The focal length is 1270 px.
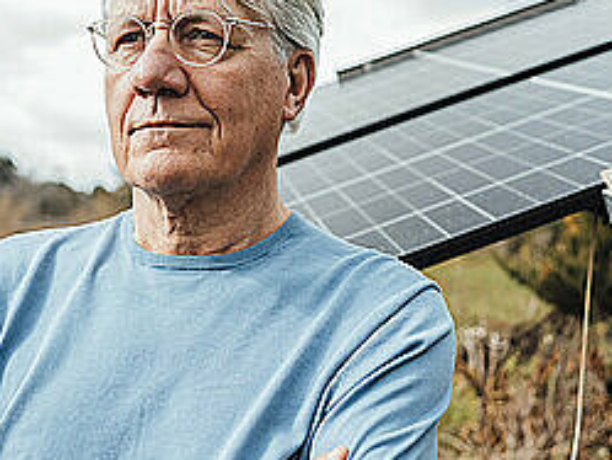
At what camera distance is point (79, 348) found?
5.49ft

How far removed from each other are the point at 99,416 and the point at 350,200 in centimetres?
128

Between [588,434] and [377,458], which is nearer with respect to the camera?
[377,458]

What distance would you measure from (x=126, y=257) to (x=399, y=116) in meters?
1.85

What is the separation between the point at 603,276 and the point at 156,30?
6369 mm

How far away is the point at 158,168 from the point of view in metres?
1.58

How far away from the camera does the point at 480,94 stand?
362 cm

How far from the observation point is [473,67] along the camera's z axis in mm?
4253

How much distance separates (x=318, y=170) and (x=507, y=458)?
4378 millimetres

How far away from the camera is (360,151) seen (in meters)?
3.35

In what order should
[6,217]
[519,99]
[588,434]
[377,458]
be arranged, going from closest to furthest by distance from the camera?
[377,458]
[519,99]
[588,434]
[6,217]

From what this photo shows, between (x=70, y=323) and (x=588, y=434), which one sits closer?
(x=70, y=323)

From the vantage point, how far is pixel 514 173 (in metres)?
2.57

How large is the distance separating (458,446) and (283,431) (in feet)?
20.0

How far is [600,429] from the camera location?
737cm

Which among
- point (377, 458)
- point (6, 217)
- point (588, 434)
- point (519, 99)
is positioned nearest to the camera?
point (377, 458)

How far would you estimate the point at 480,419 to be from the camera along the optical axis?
7487 millimetres

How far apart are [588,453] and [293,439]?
621 centimetres

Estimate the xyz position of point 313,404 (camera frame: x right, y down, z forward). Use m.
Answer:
(0.01, 0.21, 1.56)

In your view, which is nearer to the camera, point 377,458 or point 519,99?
point 377,458

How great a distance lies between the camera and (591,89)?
10.6ft

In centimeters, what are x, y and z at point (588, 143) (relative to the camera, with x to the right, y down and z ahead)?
(59, -18, 264)

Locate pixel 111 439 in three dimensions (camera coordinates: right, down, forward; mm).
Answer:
(-243, 262, 1592)
